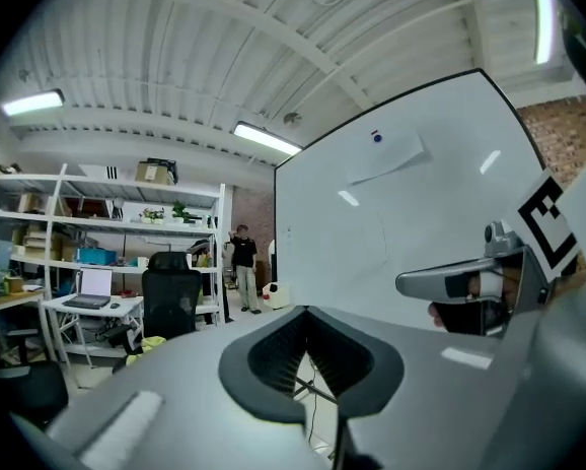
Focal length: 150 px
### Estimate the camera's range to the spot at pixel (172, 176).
The spot at pixel (172, 176) sits about 1.61m away.

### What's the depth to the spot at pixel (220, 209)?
Around 1.62m.

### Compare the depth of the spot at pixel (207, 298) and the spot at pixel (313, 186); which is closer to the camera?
The spot at pixel (313, 186).

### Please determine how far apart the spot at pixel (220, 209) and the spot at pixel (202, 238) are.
About 0.62m.

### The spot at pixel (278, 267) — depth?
Close to 0.86m.

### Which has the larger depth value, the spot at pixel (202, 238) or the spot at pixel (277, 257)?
The spot at pixel (202, 238) is deeper.

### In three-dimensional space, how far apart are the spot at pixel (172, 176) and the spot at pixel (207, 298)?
Best guess: 1.61m.

